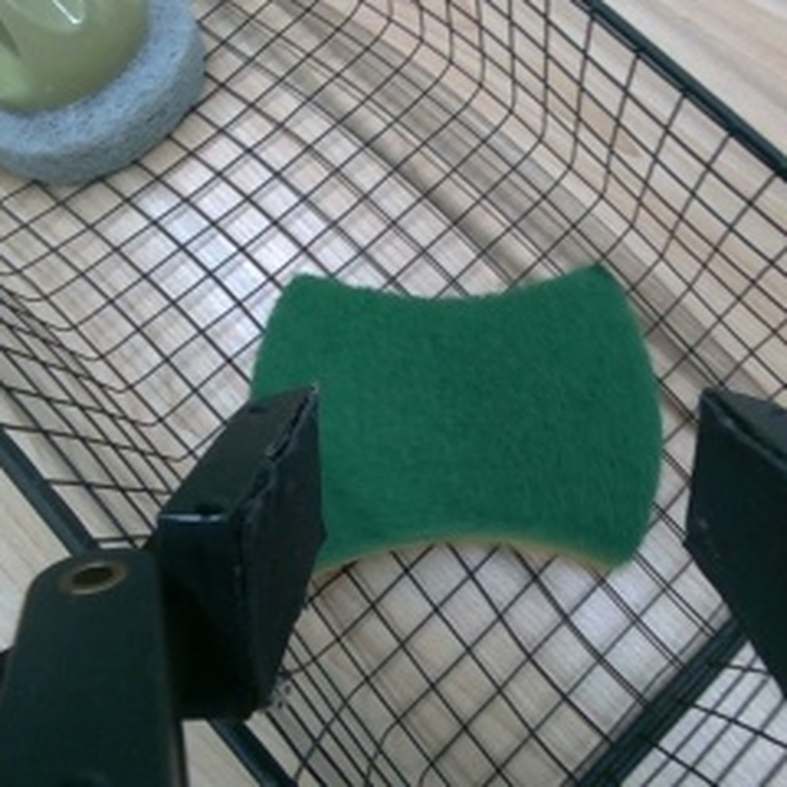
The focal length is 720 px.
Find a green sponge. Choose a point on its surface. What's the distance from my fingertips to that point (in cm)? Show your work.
Where the fingertips would meet: at (504, 434), depth ~ 11.2 cm
Green sponge: at (477, 421), depth ~ 17.1 cm
Forward = object depth - fingertip depth = 17.1 - 11.2 = 5.9 cm
Right of the fingertips ~ -0.2 cm
Down from the fingertips ~ 0.0 cm
Distance = sqrt(forward**2 + right**2 + down**2) = sqrt(5.9**2 + (-0.2)**2 + 0.0**2) = 5.9 cm
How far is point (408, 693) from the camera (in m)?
0.181
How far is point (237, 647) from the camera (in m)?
0.072
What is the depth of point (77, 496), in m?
0.196
